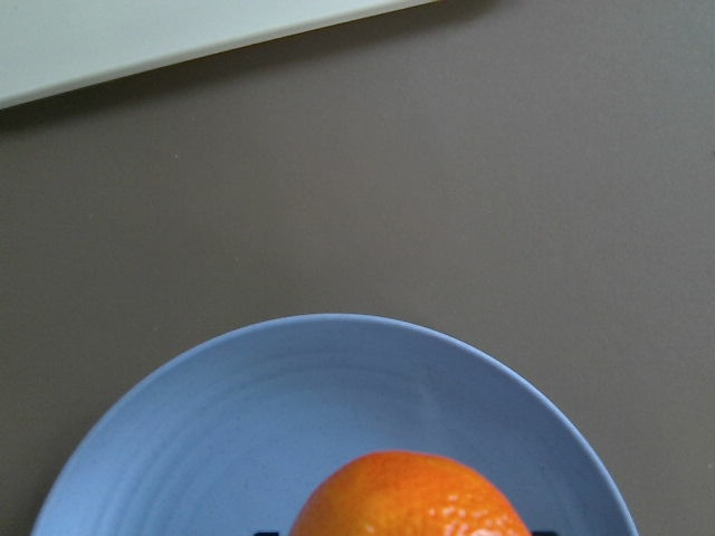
[request] If I'm looking through this camera, how far away is pixel column 640, row 69?
[A] 40.4 cm
[B] 23.7 cm
[reply] B
[request] What is the distance between the camera and pixel column 384, row 19?
[A] 24.0 cm
[B] 12.7 cm
[reply] A
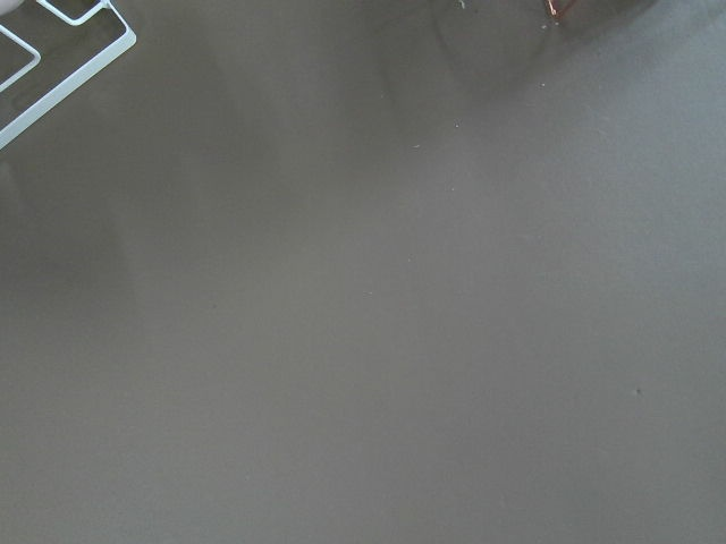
[request] If I'm looking through this camera, how far away is pixel column 560, row 75?
[A] 76.0 cm
[B] 37.1 cm
[C] 18.2 cm
[D] 8.9 cm
[reply] B
[request] What is the distance between the camera and pixel column 359, row 204?
[A] 83.9 cm
[B] 127.2 cm
[C] 36.6 cm
[D] 55.4 cm
[reply] C
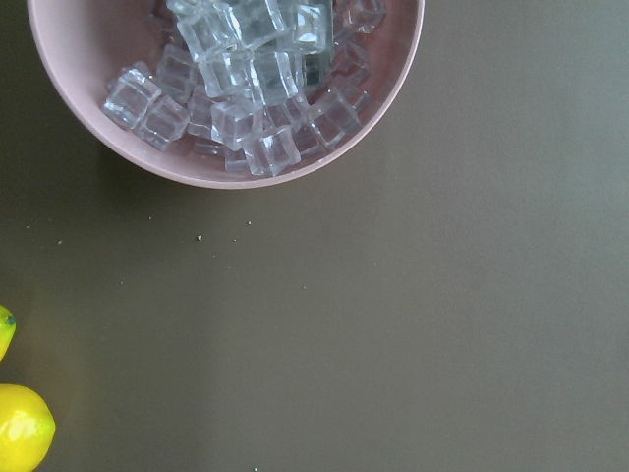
[request] If I'm looking through this camera, how far away is pixel column 456, row 298?
[A] 34.2 cm
[B] 17.9 cm
[reply] A
[request] What is the distance between the camera and pixel column 397, row 130?
[A] 61.2 cm
[B] 18.3 cm
[C] 33.4 cm
[reply] C
